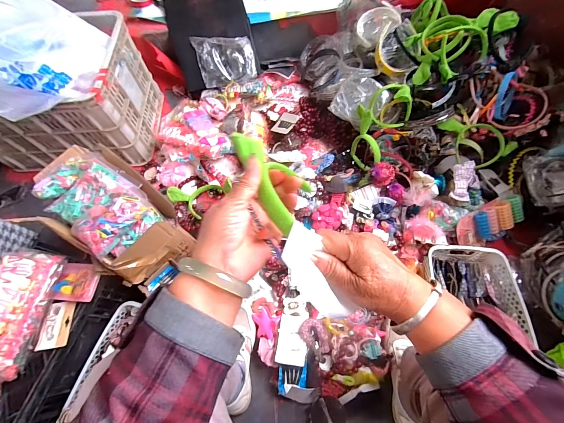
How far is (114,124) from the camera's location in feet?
2.602

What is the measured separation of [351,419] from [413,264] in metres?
0.392

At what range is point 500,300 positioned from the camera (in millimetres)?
694

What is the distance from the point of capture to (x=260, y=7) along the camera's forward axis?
100.8 cm

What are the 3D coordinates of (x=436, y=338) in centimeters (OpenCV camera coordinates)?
(13.1, 10.8, 23.8)

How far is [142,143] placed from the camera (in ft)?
3.046

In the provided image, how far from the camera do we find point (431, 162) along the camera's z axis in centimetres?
84.3

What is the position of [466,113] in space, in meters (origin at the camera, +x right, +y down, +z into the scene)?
(0.543, -0.290, 0.826)

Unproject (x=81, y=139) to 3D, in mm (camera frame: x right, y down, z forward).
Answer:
(-594, -214, 833)

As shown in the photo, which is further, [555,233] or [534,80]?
[534,80]

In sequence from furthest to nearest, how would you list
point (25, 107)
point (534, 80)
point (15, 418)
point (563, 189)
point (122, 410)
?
point (534, 80), point (563, 189), point (25, 107), point (15, 418), point (122, 410)

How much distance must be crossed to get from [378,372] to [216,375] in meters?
0.552

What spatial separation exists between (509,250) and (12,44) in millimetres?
1346

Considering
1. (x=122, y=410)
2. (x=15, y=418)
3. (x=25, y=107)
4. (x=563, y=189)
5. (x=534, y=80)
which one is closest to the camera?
(x=122, y=410)

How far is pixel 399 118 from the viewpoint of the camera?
35.15 inches

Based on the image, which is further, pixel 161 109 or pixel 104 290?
pixel 161 109

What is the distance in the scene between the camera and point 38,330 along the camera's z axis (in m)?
0.571

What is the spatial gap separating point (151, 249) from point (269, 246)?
0.424m

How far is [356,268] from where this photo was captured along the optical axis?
25.4 centimetres

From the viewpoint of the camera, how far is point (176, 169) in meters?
0.867

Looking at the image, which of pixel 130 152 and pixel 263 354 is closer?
pixel 263 354

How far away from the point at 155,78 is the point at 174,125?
28.5 cm

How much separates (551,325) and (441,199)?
363 mm
